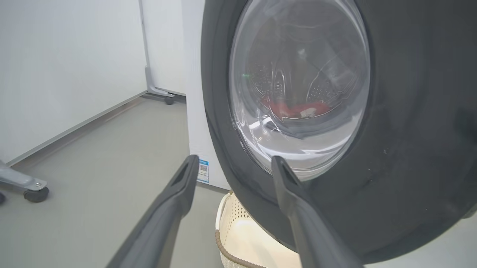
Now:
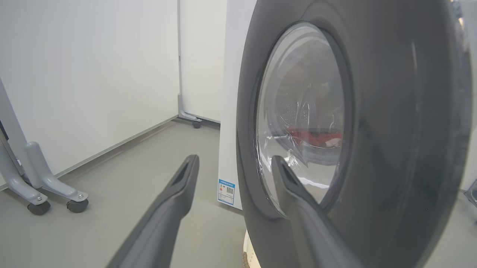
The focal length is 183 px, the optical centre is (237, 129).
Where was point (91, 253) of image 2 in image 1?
[55, 243]
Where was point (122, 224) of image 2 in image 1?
[89, 211]
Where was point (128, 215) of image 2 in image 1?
[94, 201]
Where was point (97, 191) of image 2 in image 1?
[59, 178]
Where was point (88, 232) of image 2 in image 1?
[50, 222]
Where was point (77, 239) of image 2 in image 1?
[39, 230]
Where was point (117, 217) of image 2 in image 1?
[82, 204]
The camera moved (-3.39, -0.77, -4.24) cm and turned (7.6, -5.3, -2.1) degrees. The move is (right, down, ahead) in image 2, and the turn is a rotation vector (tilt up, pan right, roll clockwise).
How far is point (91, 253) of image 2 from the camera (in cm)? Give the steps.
In image 1: (55, 243)
Lens distortion: too large to triangulate
Depth: about 47.5 cm
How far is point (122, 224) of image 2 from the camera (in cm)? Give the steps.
In image 1: (89, 211)
Lens distortion: too large to triangulate
Depth: about 56.5 cm
